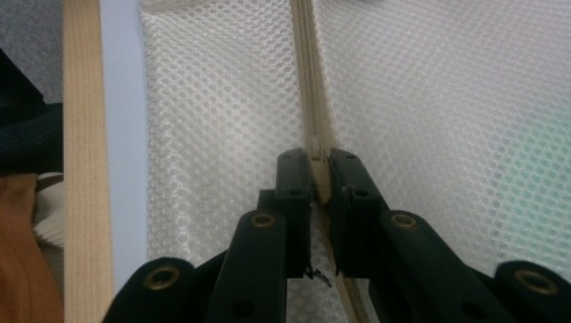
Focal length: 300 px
How much distance separates the camera from the surface at 249,171?
11.9 cm.
Which is closer: the zipper tape @ 306,65, the surface at 45,249?
The zipper tape @ 306,65.
How far does the camera sit from the surface at 363,50?
14.2 cm.
Tell me how far into the scene the surface at 142,145 sits, measured from the camera.
12.4 cm.
Distance of the zipper tape @ 306,65 relative to the surface at 142,145?
7.8 cm.
When you look at this picture and think about how far things are from the camera, which would you say is nearer, the surface at 116,240 or the surface at 82,152?
The surface at 116,240.
How long would a straight line from the surface at 116,240 to the surface at 45,249 be?
8.3 cm.
Give an estimate of the distance between the surface at 356,129 and the surface at 363,50.
4.3 cm.
